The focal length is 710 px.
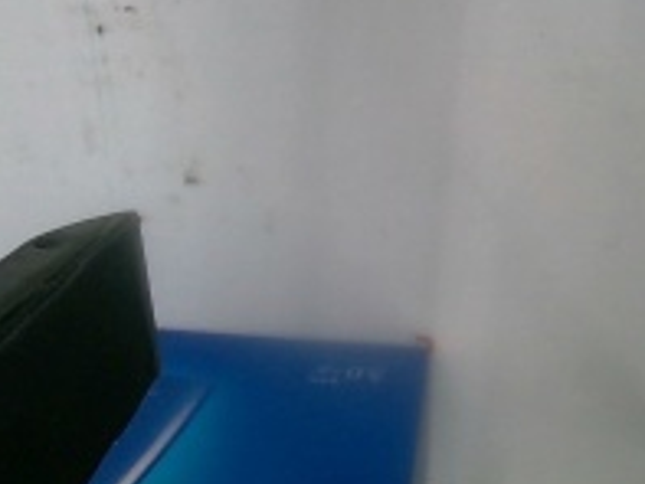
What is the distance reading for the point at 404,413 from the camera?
0.982 ft

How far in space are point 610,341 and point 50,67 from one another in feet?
0.945

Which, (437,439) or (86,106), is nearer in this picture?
(86,106)

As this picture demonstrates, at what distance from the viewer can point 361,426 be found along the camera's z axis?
0.962 feet

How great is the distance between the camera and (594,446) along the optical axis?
1.151 feet

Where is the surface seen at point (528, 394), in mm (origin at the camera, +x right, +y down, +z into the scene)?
(103, 76, 347)

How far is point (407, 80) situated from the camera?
30.4cm

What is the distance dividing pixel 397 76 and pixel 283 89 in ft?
0.168

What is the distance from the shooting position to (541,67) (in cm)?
29.0

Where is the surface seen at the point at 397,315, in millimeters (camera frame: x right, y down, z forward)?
(37, 36, 346)

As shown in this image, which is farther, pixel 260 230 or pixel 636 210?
pixel 260 230

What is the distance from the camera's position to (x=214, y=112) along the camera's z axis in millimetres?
328

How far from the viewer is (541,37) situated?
0.285m

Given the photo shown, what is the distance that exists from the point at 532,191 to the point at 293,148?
0.110 metres

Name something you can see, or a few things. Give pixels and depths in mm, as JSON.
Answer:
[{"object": "blue box", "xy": [260, 475], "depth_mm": 269}]

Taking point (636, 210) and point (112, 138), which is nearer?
point (636, 210)

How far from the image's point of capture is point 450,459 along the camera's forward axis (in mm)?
370

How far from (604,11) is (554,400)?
188 mm
